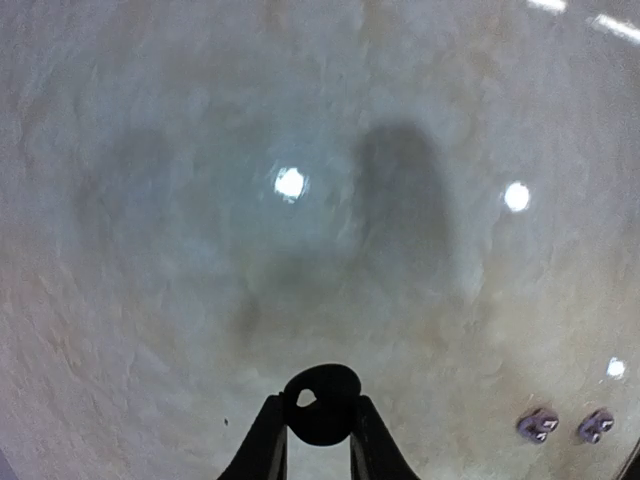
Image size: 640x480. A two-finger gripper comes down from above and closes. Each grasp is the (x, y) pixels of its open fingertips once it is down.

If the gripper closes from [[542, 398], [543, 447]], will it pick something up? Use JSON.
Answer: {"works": true}

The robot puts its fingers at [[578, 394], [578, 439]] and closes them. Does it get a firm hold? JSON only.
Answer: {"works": false, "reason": "misses"}

